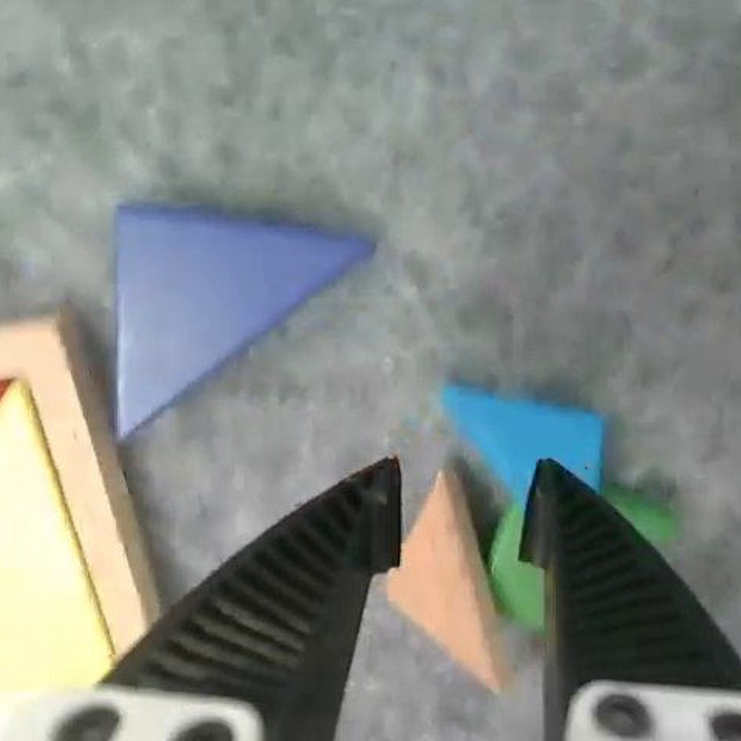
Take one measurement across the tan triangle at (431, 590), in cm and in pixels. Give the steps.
Physical size ≈ 2.3 cm
Edges: (390, 602), (487, 576)
Apparent size = sqrt((487 - 390)^2 + (602 - 576)^2) = 100 px
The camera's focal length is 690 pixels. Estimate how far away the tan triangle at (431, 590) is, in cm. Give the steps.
Depth = focal length * physical size / apparent size = 690 * 2.3 / 100 = 15.9 cm
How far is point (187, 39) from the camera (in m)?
0.130
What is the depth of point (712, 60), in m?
0.133
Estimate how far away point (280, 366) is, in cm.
14.8
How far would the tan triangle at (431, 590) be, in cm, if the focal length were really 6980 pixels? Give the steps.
Depth = focal length * physical size / apparent size = 6980 * 2.3 / 100 = 160.5 cm
